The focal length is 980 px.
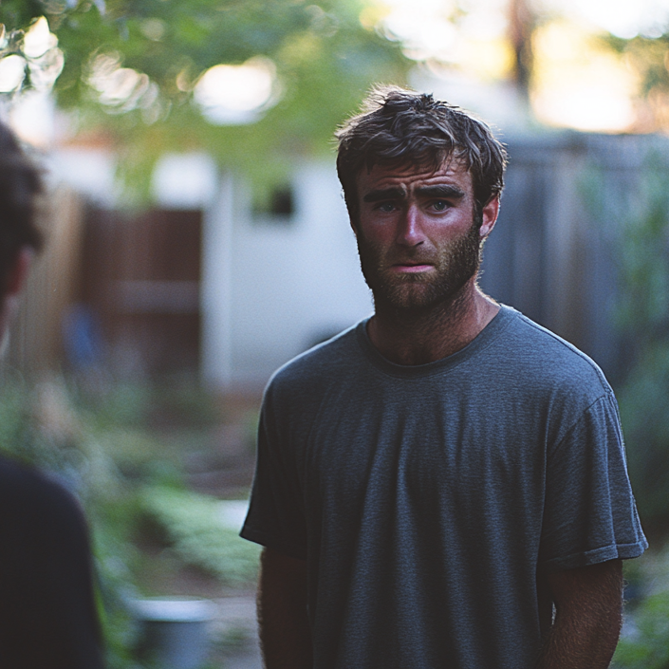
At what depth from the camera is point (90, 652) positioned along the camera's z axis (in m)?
1.18

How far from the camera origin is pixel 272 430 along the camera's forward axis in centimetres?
216

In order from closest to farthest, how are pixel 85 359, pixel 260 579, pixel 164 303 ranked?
pixel 260 579
pixel 85 359
pixel 164 303

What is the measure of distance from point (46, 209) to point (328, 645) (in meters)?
1.08

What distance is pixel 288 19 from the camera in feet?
20.2

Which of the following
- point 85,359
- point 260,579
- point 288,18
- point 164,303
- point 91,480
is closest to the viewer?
point 260,579

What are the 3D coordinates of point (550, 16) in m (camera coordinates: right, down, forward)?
(4.31, -6.33, 19.37)

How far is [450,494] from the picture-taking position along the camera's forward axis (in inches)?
73.5

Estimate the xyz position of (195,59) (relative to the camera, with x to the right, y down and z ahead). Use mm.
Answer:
(-857, -1703, 5968)

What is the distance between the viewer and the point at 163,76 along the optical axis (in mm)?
5920

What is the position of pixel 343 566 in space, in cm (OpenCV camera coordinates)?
(2, 45, 194)

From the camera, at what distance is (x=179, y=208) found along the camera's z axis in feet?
46.1

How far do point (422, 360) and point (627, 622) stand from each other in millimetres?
4110

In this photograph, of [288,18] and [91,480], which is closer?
[288,18]

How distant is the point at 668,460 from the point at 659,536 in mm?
715

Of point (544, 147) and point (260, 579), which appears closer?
point (260, 579)

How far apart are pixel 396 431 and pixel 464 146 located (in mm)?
597

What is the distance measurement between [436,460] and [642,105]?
63.7 ft

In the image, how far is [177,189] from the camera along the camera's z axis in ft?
47.1

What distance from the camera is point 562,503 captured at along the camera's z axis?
6.05ft

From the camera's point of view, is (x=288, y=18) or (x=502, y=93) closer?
(x=288, y=18)

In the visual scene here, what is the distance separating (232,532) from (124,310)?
22.7 ft

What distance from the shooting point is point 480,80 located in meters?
19.1
